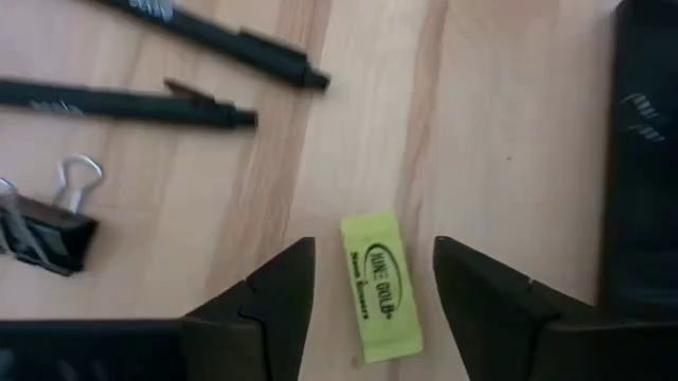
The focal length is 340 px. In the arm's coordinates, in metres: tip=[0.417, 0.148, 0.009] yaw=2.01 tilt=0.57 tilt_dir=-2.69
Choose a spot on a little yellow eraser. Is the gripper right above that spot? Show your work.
Little yellow eraser: pixel (378, 285)
Going straight down, the gripper lands at: (370, 250)
Gap right in the picture ~ 0.003 m
Gap up in the picture ~ -0.012 m
Picture right, in the arm's axes = (cos(yaw), sin(yaw)) = (cos(2.01), sin(2.01)) = (-0.425, 0.905)
Picture up, in the arm's axes = (-sin(yaw), cos(yaw)) = (-0.905, -0.425)
Move = gap right * picture right + gap up * picture up = 0.003 * (-0.425, 0.905) + (-0.012) * (-0.905, -0.425) = (0.010, 0.008) m
Target = tip + move = (0.417, 0.148) + (0.010, 0.008) = (0.427, 0.156) m
Distance to move = sqrt(0.010**2 + 0.008**2) = 0.013 m
Lined up (within 0.02 m)? 0.013 < 0.02, so yes
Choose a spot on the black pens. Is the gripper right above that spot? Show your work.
Black pens: pixel (126, 104)
Going straight down, the gripper lands at: (370, 250)
Gap right in the picture ~ -0.088 m
Gap up in the picture ~ 0.052 m
Picture right, in the arm's axes = (cos(yaw), sin(yaw)) = (cos(2.01), sin(2.01)) = (-0.425, 0.905)
Picture up, in the arm's axes = (-sin(yaw), cos(yaw)) = (-0.905, -0.425)
Move = gap right * picture right + gap up * picture up = -0.088 * (-0.425, 0.905) + 0.052 * (-0.905, -0.425) = (-0.010, -0.102) m
Target = tip + move = (0.417, 0.148) + (-0.010, -0.102) = (0.407, 0.046) m
Distance to move = sqrt((-0.010)**2 + (-0.102)**2) = 0.102 m
Lined up (within 0.02 m)? 0.102 >= 0.02, so no
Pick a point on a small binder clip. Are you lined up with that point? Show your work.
Small binder clip: pixel (43, 229)
Going straight down, the gripper lands at: (370, 250)
Gap right in the picture ~ -0.106 m
Gap up in the picture ~ 0.005 m
Picture right, in the arm's axes = (cos(yaw), sin(yaw)) = (cos(2.01), sin(2.01)) = (-0.425, 0.905)
Picture up, in the arm's axes = (-sin(yaw), cos(yaw)) = (-0.905, -0.425)
Move = gap right * picture right + gap up * picture up = -0.106 * (-0.425, 0.905) + 0.005 * (-0.905, -0.425) = (0.041, -0.098) m
Target = tip + move = (0.417, 0.148) + (0.041, -0.098) = (0.458, 0.050) m
Distance to move = sqrt(0.041**2 + (-0.098)**2) = 0.106 m
Lined up (within 0.02 m)? 0.106 >= 0.02, so no
